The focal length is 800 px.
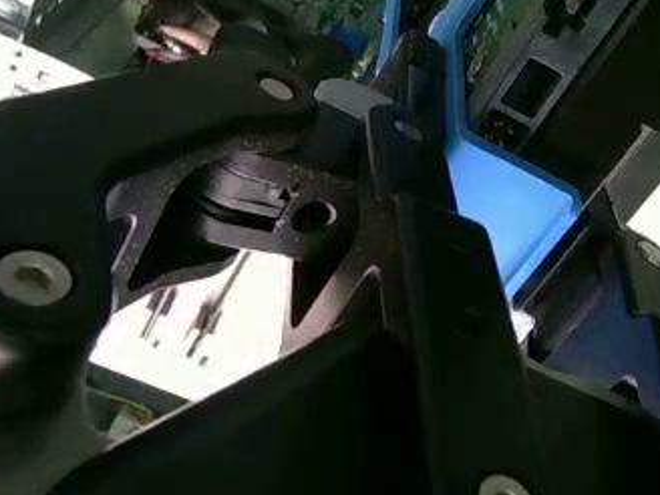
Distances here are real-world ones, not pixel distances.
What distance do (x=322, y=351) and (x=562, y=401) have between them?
0.028 metres

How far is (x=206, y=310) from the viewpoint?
611mm

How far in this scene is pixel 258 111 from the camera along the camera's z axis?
104 millimetres

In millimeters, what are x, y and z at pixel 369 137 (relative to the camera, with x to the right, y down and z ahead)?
(6, -16, 115)

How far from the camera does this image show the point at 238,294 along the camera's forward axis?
60.0cm

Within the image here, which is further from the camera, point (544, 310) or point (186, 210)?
point (544, 310)

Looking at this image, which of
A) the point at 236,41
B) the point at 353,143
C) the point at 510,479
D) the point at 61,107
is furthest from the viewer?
the point at 236,41

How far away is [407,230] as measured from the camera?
0.304 ft

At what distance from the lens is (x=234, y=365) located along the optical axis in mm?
661

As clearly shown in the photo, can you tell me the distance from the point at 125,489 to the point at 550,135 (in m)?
0.093

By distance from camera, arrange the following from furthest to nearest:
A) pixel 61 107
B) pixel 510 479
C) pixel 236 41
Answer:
1. pixel 236 41
2. pixel 61 107
3. pixel 510 479

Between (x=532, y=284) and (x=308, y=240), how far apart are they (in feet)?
0.144

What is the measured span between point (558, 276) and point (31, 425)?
87mm

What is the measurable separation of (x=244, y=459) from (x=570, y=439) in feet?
0.116

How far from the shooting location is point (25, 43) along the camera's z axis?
1.067 feet

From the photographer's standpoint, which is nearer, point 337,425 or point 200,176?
point 337,425

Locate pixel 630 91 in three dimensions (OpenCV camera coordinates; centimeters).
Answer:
(4.9, -2.6, 12.5)

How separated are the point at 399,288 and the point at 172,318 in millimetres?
546

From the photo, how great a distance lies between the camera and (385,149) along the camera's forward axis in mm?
113

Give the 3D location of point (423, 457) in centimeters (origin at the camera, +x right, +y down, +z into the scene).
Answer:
(0.8, 1.8, 6.9)

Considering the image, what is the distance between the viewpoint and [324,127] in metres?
0.118

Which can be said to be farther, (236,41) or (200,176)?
(236,41)

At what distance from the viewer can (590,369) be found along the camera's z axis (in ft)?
0.372
